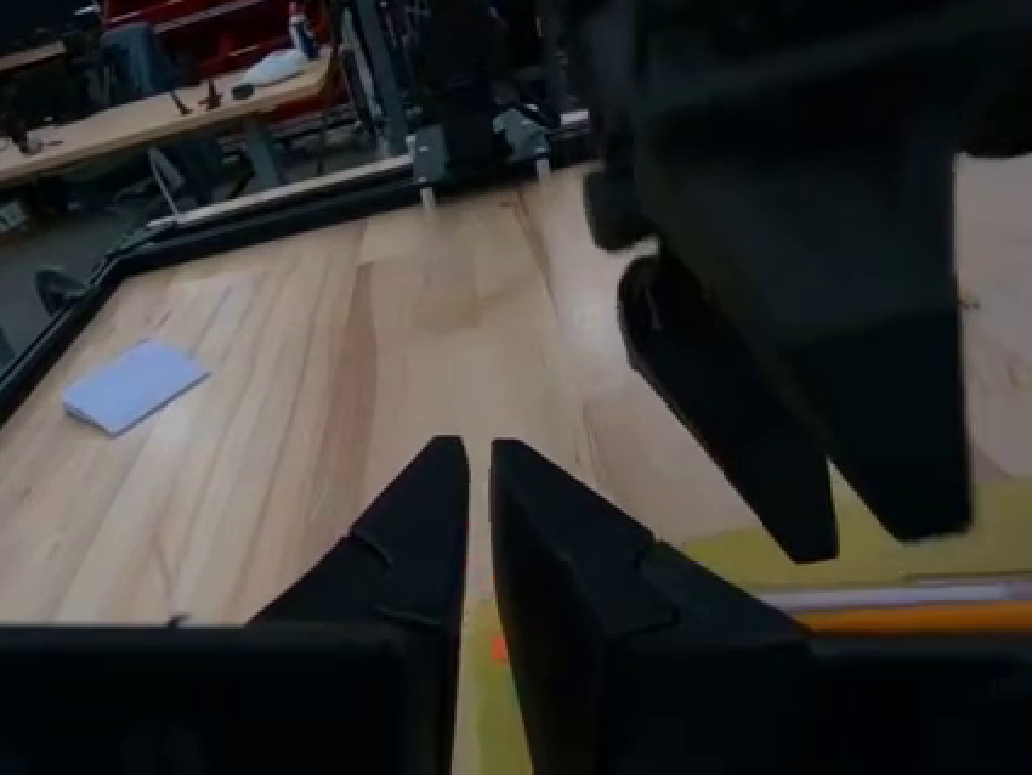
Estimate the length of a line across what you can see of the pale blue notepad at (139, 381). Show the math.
Real size ~ 8.4 cm
Edges: (80, 417), (184, 355)
Size in pixels = sqrt((184 - 80)**2 + (417 - 355)**2) = 121 px
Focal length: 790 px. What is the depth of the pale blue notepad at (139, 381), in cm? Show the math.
Distance from the camera = focal length * real size / size in pixels = 790 * 8.4 / 121 = 54.8 cm
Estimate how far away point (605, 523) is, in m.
0.08
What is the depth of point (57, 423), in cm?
53.8
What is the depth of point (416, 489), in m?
0.09
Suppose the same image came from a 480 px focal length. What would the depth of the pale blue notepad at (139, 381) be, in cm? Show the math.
Distance from the camera = focal length * real size / size in pixels = 480 * 8.4 / 121 = 33.3 cm
